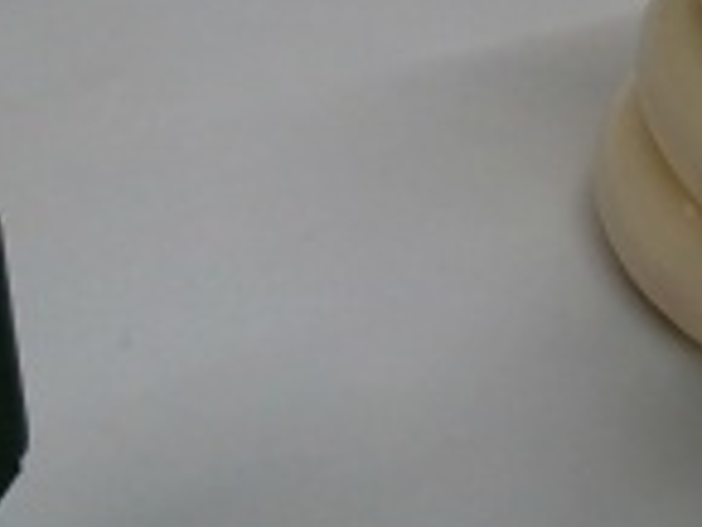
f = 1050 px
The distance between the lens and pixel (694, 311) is 21.6 cm.
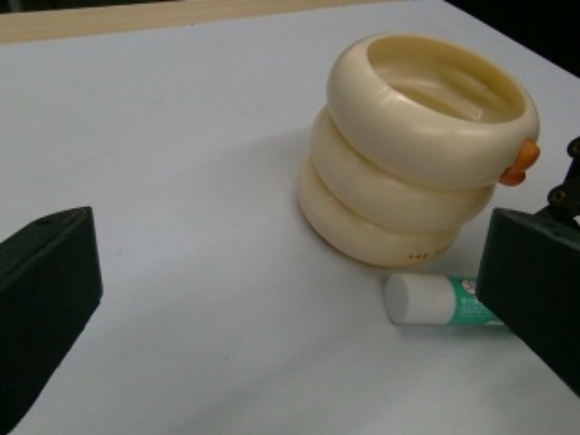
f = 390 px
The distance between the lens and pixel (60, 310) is 7.2 cm.
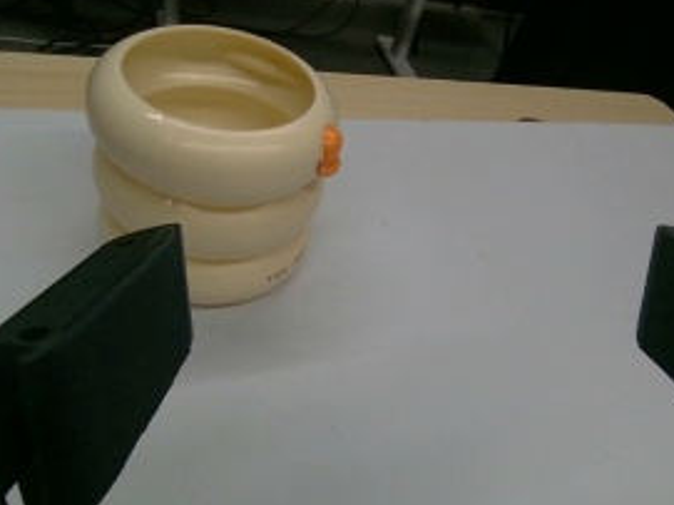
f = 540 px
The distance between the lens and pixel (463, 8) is 216.5 cm.
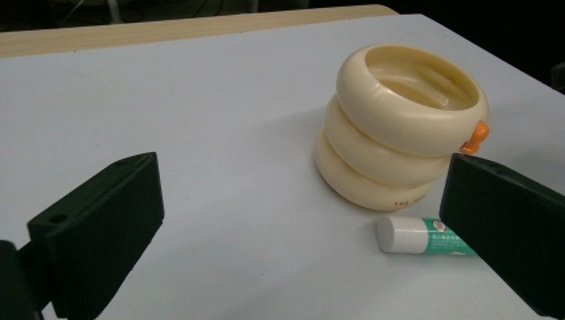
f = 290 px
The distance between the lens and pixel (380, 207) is 22.0 cm.
